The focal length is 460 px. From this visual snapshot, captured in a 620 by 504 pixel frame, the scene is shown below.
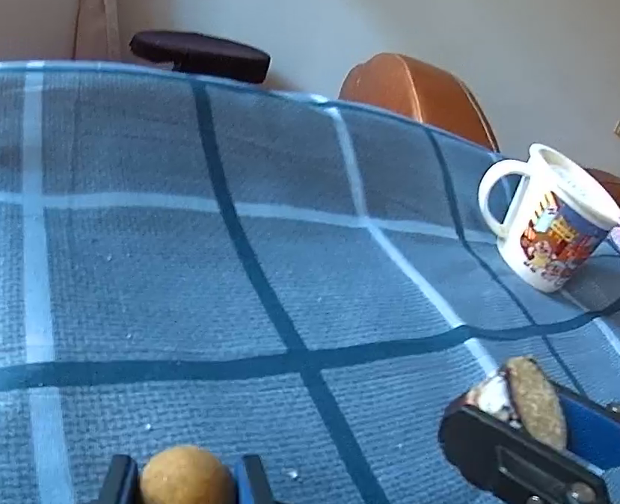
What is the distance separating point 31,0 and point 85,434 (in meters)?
1.963

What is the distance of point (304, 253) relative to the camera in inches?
10.07

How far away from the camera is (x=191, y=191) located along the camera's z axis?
0.803ft

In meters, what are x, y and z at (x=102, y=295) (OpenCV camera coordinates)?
(-0.083, 0.016, 0.169)

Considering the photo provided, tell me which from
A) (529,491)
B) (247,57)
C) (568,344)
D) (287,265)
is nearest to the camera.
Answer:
(529,491)

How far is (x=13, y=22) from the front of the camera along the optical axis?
1.350 metres

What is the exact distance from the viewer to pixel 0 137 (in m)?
0.202

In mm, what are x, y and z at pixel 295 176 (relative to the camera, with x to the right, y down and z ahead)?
(-8, -49, 296)

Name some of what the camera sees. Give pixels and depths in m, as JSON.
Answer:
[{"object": "tabletop", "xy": [124, 261], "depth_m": 0.193}, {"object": "small round tan fruit", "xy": [185, 499], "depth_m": 0.090}]

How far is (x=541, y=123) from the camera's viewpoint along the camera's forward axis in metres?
2.326

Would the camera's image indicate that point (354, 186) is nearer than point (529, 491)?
No

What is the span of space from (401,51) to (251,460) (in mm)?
2425

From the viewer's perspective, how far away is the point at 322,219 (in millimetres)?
289

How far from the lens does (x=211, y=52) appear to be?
1.744 meters

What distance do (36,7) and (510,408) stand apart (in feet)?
6.752

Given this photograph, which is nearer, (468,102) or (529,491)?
(529,491)

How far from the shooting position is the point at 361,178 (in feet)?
1.074

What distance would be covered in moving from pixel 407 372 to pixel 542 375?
3.30 inches
